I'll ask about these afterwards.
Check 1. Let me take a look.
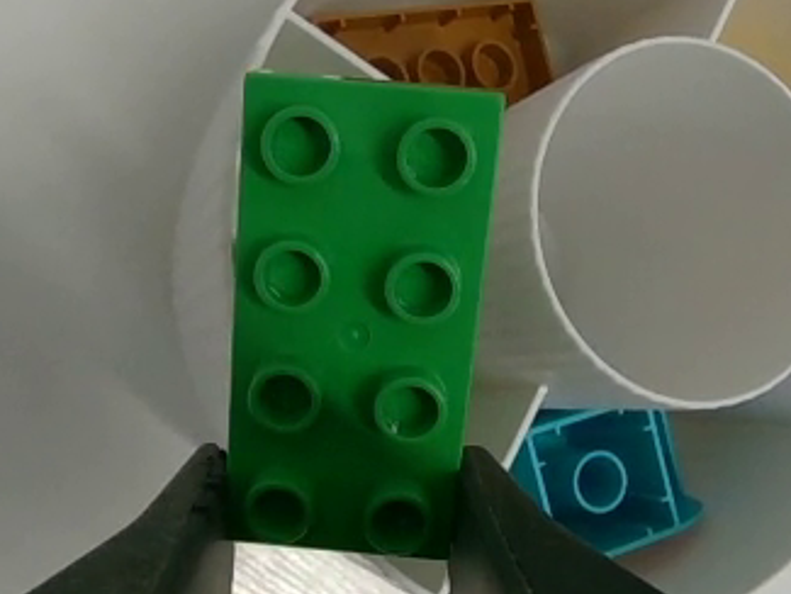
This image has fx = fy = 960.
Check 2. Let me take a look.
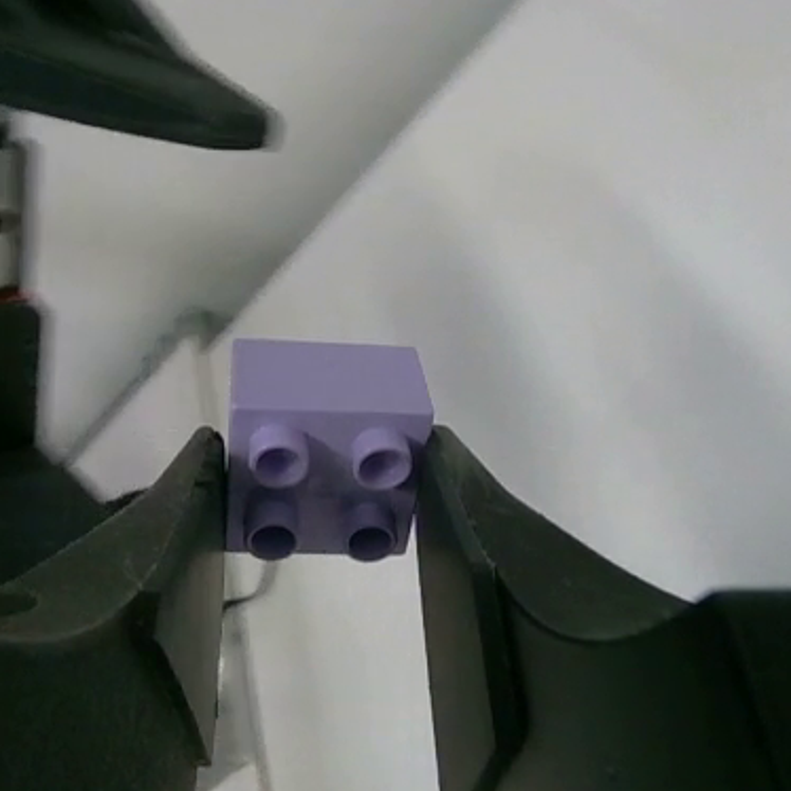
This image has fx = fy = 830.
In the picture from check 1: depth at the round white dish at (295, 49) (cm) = 16.8
